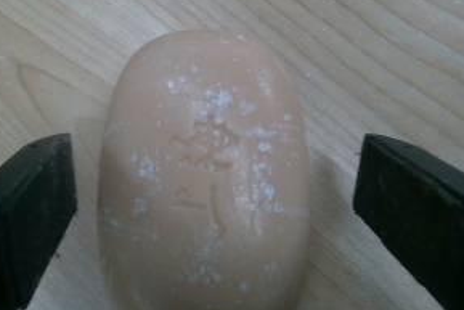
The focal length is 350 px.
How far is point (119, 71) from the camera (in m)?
0.122
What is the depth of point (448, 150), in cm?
11.0
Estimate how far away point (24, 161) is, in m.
0.076
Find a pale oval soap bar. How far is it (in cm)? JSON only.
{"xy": [203, 185], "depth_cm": 8.5}
